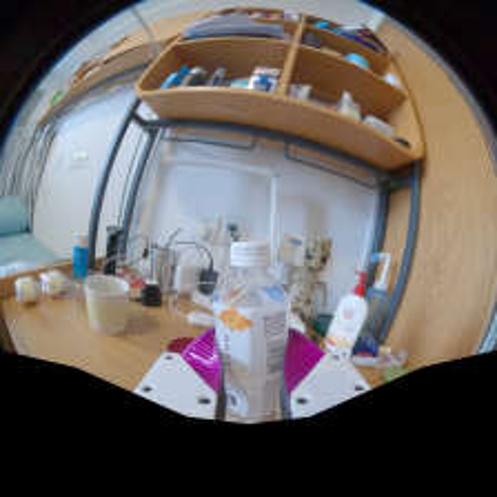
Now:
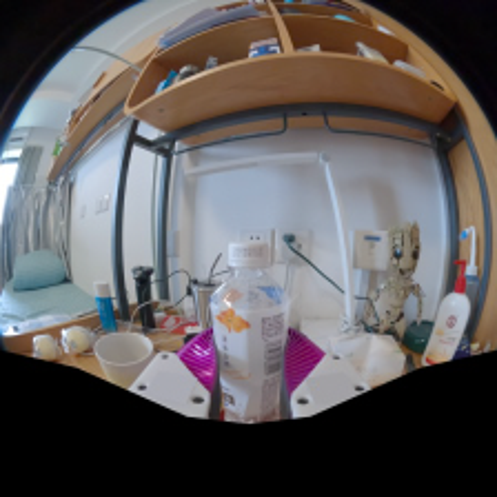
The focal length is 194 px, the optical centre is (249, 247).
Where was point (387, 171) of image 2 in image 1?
[324, 195]
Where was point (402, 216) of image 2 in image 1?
[327, 231]
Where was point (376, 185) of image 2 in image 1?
[311, 203]
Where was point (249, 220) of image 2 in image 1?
[205, 207]
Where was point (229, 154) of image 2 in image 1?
[203, 149]
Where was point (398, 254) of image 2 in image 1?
[310, 256]
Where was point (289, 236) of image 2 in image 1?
[232, 226]
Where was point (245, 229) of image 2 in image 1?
[199, 213]
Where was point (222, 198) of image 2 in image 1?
[188, 184]
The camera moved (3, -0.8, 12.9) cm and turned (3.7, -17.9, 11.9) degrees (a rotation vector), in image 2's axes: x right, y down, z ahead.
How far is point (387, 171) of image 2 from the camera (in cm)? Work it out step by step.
In image 1: (324, 195)
Lens distortion: too large to triangulate
Estimated depth ≈ 35.9 cm
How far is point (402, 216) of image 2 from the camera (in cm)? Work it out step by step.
In image 1: (327, 231)
Lens distortion: too large to triangulate
Estimated depth ≈ 35.1 cm
